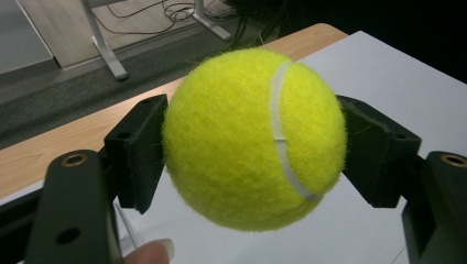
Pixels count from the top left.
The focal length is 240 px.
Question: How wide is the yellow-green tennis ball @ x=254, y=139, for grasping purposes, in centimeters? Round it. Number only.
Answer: 7

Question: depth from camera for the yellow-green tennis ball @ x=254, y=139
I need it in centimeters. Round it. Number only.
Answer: 7

